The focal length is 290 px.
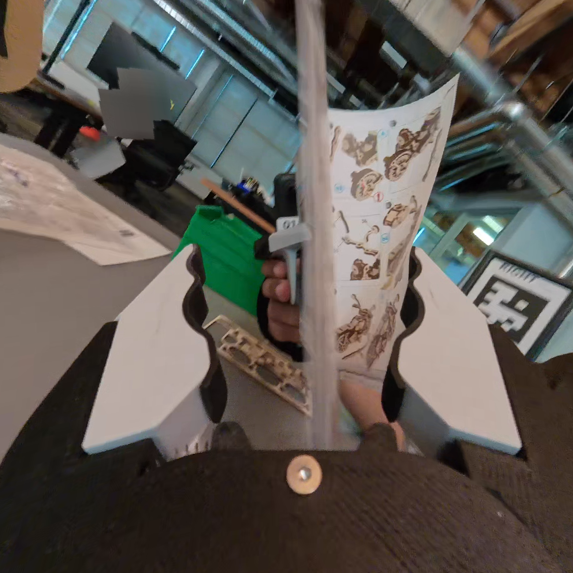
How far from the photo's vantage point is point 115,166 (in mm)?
2715

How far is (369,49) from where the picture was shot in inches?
139.06

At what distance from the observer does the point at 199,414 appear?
0.070m

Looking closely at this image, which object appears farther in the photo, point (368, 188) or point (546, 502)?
point (368, 188)

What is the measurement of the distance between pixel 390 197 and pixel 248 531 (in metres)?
0.135

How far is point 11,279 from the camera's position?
0.255 m

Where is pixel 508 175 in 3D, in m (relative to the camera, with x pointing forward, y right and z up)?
(3.153, 2.568, 1.294)

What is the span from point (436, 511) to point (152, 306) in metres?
0.087

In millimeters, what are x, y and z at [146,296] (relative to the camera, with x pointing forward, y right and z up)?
(101, -45, -3)

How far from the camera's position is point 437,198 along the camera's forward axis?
4.267 m

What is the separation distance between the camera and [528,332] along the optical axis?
2.472ft

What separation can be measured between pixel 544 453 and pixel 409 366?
2.9 centimetres

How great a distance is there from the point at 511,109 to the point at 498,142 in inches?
15.04

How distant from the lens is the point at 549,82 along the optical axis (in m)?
2.527

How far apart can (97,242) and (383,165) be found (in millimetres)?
390

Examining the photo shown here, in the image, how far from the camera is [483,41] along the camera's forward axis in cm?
248.4

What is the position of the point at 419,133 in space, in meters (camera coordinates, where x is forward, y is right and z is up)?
(0.131, 0.063, 0.072)

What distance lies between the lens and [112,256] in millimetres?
391

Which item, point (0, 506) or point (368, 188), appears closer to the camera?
point (0, 506)

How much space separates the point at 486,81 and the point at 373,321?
119.42 inches
